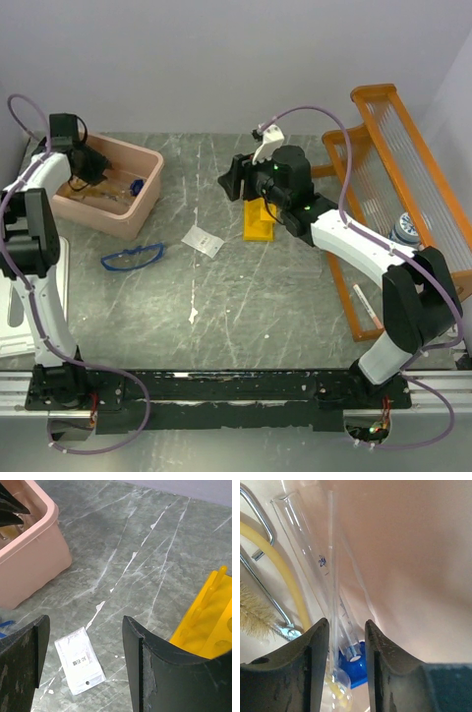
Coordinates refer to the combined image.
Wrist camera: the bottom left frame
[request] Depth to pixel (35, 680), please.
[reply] 114 mm
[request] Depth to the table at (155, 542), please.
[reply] 409 mm
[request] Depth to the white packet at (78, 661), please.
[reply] 340 mm
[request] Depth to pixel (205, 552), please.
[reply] 384 mm
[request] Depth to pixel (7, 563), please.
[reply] 294 mm
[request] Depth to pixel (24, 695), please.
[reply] 93 mm
